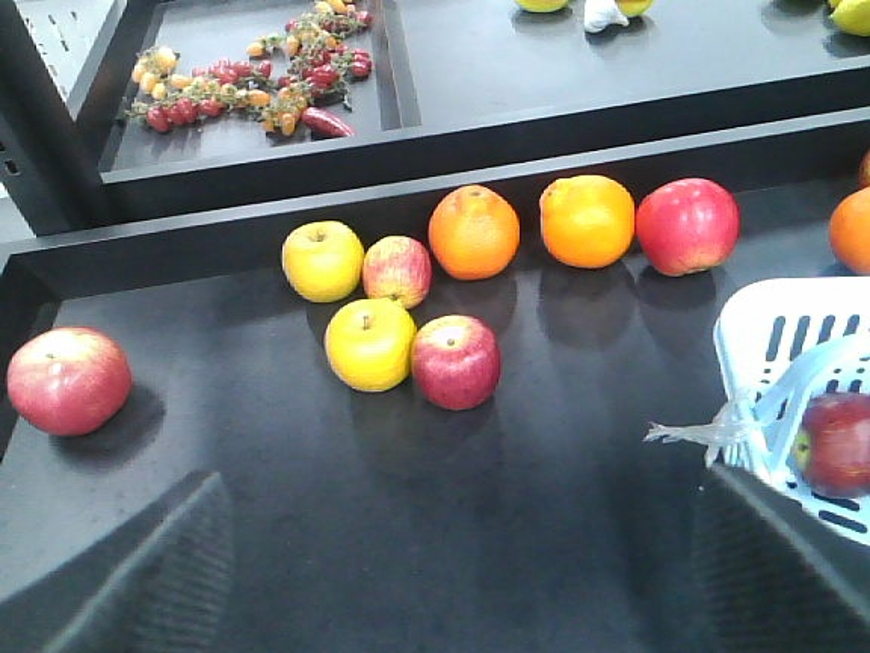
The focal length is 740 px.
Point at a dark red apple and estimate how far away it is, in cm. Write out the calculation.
Pixel: (857, 446)
Edge pixels: (857, 393), (857, 496)
Size in the image = 496 − 393 = 103 px
Actual size ≈ 7.1 cm
Distance = focal length × actual size ÷ size in the image = 740 × 7.1 ÷ 103 = 51.0 cm
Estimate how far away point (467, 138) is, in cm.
84.6
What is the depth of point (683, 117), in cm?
86.9
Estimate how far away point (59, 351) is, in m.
0.622
